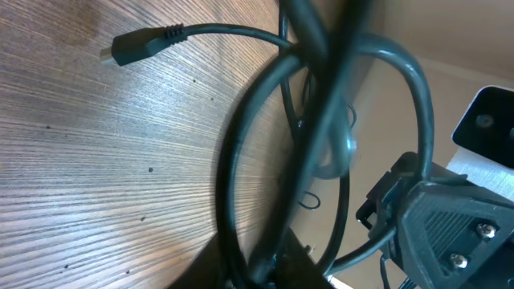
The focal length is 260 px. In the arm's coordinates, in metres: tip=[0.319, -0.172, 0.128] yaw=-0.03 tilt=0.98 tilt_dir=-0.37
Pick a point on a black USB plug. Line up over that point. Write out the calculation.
Black USB plug: at (136, 45)
Spot straight below the gripper: (63, 105)
Gap right in the image ≈ 0.046 m
Gap up in the image ≈ 0.027 m
Image right, in the arm's axes = (cos(yaw), sin(yaw)) = (cos(-0.03), sin(-0.03)) = (1.000, -0.030)
Image up, in the arm's axes = (-sin(yaw), cos(yaw)) = (0.030, 1.000)
Move = gap right * image right + gap up * image up = 0.046 * (1.000, -0.030) + 0.027 * (0.030, 1.000) = (0.047, 0.026) m
New position = tip + move = (0.319, -0.172) + (0.047, 0.026) = (0.366, -0.146) m
Distance to move = sqrt(0.047^2 + 0.026^2) = 0.054 m
Already lined up (within 0.02 m)? 0.054 >= 0.02, so no
